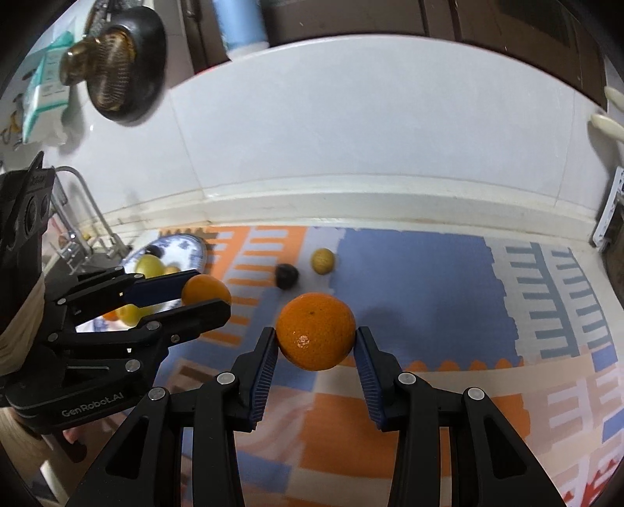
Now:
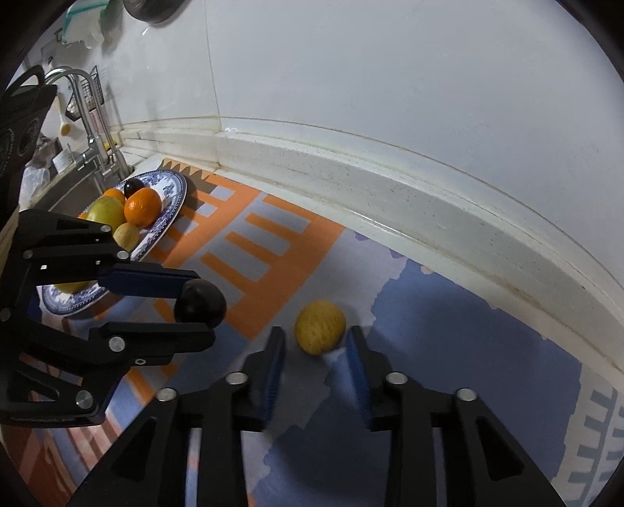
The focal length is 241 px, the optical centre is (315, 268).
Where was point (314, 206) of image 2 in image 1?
[286, 223]
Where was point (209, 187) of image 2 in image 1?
[213, 235]
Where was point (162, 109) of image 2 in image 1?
[143, 193]
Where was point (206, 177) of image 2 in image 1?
[207, 230]
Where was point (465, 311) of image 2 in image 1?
[386, 238]
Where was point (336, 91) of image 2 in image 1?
[279, 155]
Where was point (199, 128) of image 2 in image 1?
[185, 200]
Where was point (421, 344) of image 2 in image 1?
[369, 258]
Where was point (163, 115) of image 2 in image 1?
[144, 198]
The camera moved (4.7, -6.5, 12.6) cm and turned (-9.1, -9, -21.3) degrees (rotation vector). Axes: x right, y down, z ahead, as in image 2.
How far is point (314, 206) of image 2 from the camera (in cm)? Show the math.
Same point in image 1: (286, 223)
Lens distortion: small
Corrected for the turn = (286, 223) rotated by (9.1, 9, 21.3) degrees = (349, 182)
Parallax in x = 349 - 314 = 35 px
Pixels from centre = 349 - 315 = 34 px
Depth = (focal length * move right - pixels from centre * move ahead) / parallax = (241 * 4.7 - 34 * 12.6) / 35 = (1132.7 - 428.4) / 35 = 704.3 / 35 = 20.1 cm
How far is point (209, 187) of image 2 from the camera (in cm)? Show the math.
Same point in image 1: (213, 235)
Lens distortion: too large to triangulate
Estimated depth: about 22.5 cm
